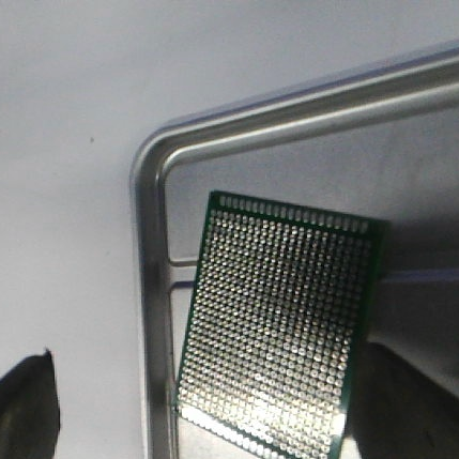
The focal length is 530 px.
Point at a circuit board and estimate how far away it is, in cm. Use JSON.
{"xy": [288, 272], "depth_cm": 16.1}
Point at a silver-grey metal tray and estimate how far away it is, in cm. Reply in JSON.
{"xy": [424, 144], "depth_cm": 14.2}
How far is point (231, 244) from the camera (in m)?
0.17
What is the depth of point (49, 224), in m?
0.24
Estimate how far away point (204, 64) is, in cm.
18.7
